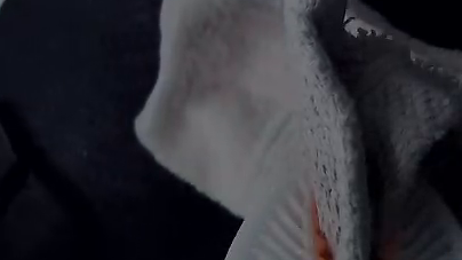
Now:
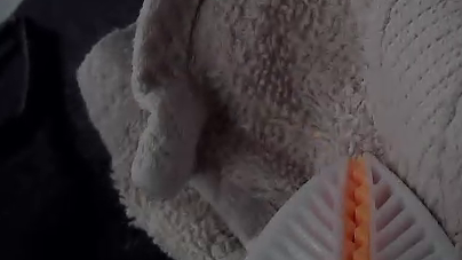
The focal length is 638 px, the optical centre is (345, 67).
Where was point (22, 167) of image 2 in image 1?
[22, 204]
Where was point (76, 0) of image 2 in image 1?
[20, 73]
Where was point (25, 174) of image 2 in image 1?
[25, 208]
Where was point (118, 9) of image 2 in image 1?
[64, 75]
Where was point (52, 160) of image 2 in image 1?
[45, 192]
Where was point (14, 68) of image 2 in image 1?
out of view
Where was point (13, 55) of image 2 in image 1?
out of view
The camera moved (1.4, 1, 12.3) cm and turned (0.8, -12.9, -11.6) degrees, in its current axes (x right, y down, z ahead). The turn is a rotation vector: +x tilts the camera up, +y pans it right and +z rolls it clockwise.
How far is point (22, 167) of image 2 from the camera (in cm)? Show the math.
Same point in image 1: (22, 204)
Lens distortion: too large to triangulate
Depth ≈ 25.6 cm
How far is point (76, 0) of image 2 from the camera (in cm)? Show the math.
Same point in image 1: (20, 73)
Lens distortion: too large to triangulate
Depth ≈ 32.9 cm
